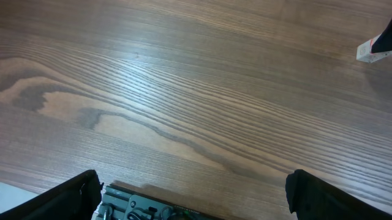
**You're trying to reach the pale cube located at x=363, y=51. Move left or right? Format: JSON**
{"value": "right"}

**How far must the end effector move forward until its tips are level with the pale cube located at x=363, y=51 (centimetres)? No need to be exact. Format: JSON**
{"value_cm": 31}

